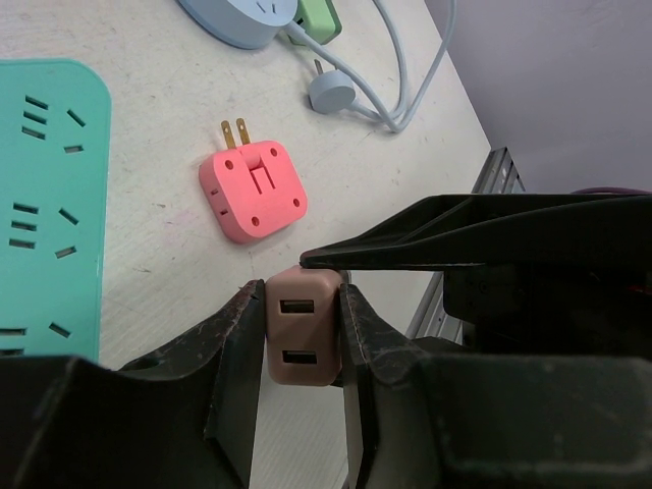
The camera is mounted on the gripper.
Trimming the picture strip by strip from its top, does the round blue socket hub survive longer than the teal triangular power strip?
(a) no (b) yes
(a)
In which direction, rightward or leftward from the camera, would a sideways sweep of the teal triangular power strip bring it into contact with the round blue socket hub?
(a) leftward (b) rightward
(b)
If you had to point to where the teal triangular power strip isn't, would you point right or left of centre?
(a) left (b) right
(b)
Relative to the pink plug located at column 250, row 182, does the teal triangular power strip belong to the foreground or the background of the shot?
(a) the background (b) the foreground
(b)
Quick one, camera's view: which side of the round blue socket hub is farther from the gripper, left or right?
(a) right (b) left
(b)
